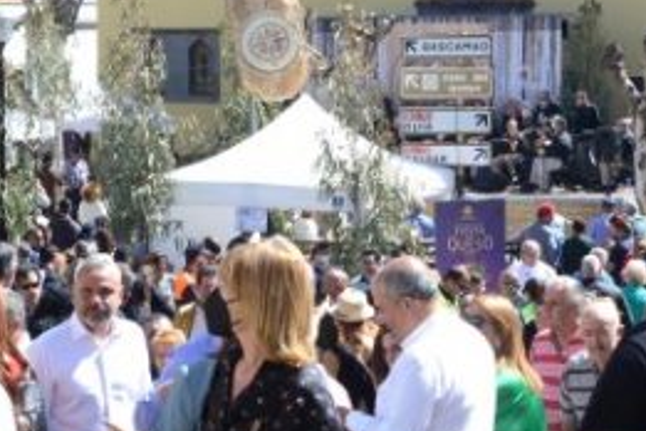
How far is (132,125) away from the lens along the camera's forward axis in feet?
99.9

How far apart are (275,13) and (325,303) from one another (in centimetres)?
1563

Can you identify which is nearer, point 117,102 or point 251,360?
point 251,360

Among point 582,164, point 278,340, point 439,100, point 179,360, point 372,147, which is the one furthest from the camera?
point 582,164

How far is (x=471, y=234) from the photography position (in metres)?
19.7

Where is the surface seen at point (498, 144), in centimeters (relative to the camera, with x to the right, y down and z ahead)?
(254, -102, 3766)

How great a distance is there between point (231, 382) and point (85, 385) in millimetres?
2275

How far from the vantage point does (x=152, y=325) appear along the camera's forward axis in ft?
43.1

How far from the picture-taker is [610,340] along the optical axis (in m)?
10.4

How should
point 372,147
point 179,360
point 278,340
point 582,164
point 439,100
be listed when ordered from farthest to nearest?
1. point 582,164
2. point 439,100
3. point 372,147
4. point 179,360
5. point 278,340

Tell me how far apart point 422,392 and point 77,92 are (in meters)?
26.4

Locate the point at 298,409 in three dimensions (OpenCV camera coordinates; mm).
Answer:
(-69, 545, 7344)

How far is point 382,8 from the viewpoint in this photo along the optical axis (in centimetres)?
4253

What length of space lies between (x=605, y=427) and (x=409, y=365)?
5.24 ft

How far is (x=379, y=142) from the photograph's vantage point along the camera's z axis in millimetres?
25722

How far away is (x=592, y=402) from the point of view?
21.9ft

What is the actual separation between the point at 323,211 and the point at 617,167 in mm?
13058

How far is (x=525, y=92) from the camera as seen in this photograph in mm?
40193

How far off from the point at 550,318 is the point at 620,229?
10.6m

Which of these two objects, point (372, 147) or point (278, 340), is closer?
point (278, 340)

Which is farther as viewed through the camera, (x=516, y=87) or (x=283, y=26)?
(x=516, y=87)

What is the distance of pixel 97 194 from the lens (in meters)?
29.6

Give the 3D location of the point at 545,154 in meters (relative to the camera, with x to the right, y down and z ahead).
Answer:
(3.21, -0.87, 37.54)
